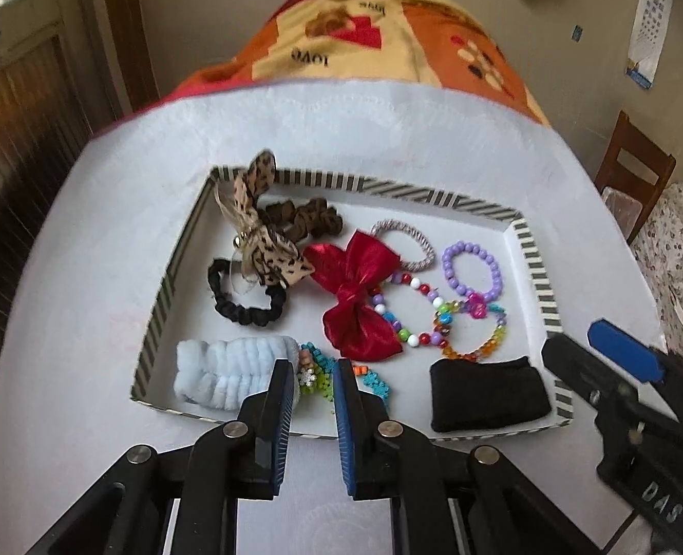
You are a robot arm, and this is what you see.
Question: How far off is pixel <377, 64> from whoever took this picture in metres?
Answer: About 0.365 metres

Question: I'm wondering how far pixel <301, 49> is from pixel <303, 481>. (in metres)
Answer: About 0.486 metres

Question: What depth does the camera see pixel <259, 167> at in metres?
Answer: About 0.249 metres

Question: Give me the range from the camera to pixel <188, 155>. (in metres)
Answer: About 0.311 metres

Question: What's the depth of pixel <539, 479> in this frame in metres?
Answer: About 0.191 metres

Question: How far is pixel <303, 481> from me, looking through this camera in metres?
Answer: About 0.180 metres

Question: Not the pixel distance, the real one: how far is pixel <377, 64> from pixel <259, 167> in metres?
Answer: About 0.264 metres

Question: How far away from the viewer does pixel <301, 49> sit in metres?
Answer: About 0.351 metres

